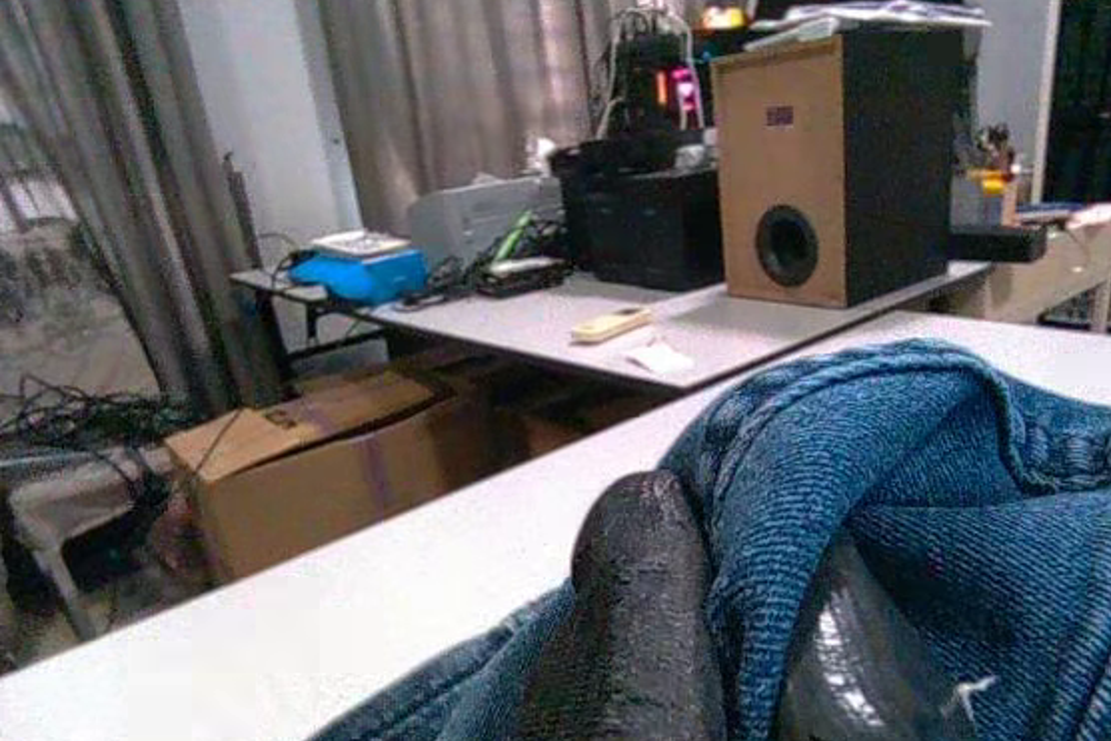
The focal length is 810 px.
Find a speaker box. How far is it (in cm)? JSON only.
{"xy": [836, 128], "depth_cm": 96.5}
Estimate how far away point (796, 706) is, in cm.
6.0
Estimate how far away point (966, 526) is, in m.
0.086
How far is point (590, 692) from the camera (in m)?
0.060
